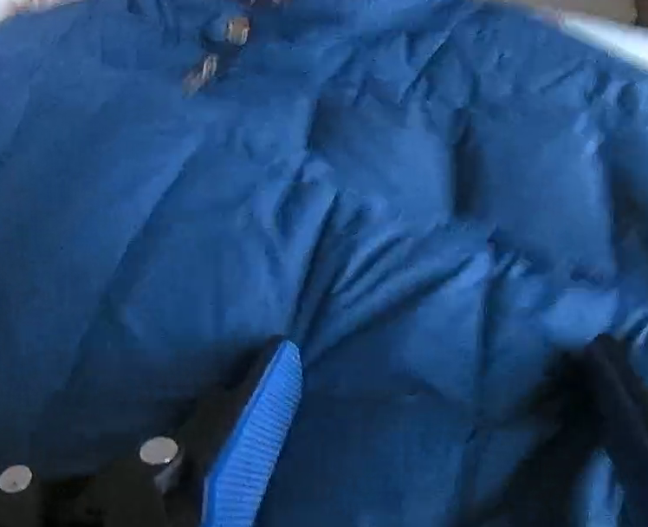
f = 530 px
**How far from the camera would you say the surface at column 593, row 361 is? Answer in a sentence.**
The surface at column 593, row 361 sits about 9.9cm away.

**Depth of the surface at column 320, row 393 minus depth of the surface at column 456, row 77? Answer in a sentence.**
Depth difference is -7.3cm.

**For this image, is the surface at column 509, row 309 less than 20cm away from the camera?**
yep

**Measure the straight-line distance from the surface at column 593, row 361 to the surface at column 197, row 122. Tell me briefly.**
Approximately 14.0cm.

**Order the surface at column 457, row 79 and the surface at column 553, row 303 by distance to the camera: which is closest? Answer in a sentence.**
The surface at column 553, row 303 is closer to the camera.

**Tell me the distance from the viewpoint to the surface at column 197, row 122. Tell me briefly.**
17.3cm or so.

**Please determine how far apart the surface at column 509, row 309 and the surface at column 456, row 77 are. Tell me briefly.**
Straight line: 11.2cm.

